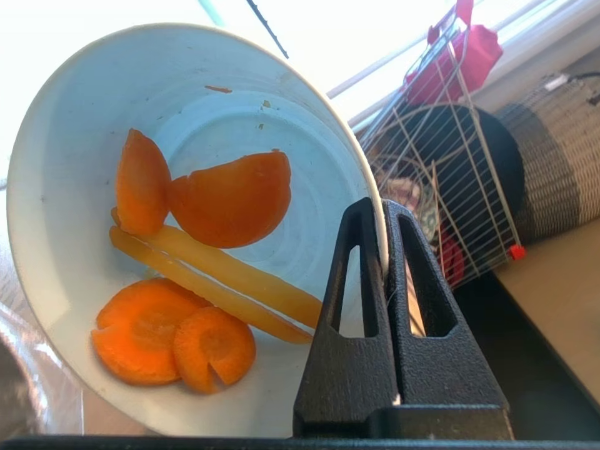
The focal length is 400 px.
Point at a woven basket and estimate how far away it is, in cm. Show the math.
Position in the image: (576, 154)
Edges: (543, 81), (584, 223)
Size in the image = sqrt((584 - 543)^2 + (223 - 81)^2) = 148 px
Physical size: about 37.5 cm
Depth = focal length * physical size / size in the image = 400 * 37.5 / 148 = 101.4 cm
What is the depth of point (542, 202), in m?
0.975
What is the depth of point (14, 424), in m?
0.219
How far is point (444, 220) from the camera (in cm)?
99.9
